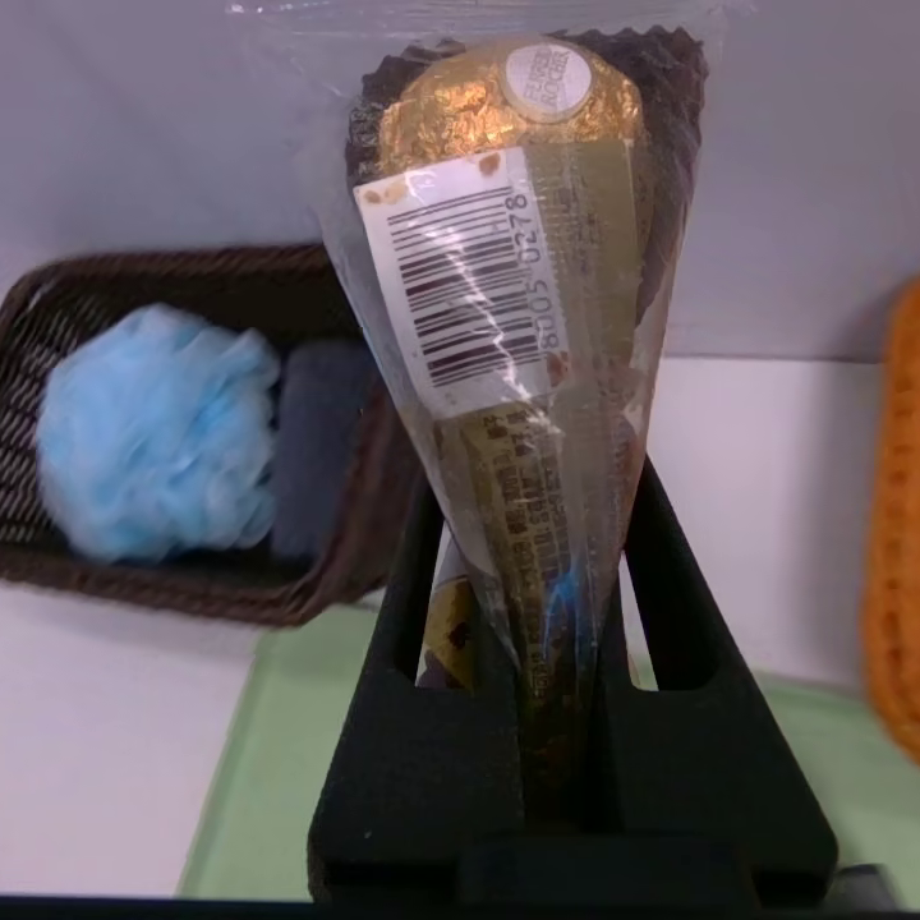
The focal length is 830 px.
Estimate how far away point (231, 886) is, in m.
0.414
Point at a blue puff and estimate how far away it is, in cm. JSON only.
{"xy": [157, 406], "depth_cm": 42.4}
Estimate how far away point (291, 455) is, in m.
0.434
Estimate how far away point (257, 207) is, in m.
0.418
